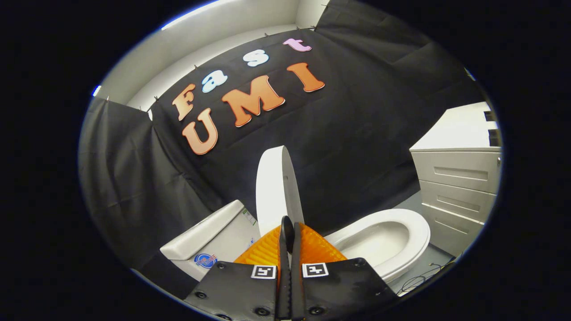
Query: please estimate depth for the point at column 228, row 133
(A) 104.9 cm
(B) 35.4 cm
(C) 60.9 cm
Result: (A)
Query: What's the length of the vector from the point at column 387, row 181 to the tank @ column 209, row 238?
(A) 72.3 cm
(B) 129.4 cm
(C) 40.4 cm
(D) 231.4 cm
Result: (B)
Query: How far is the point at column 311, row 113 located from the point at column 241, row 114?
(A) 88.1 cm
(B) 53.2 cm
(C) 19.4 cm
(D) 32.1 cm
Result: (B)
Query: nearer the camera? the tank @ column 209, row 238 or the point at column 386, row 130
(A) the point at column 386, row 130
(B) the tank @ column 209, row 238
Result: (B)
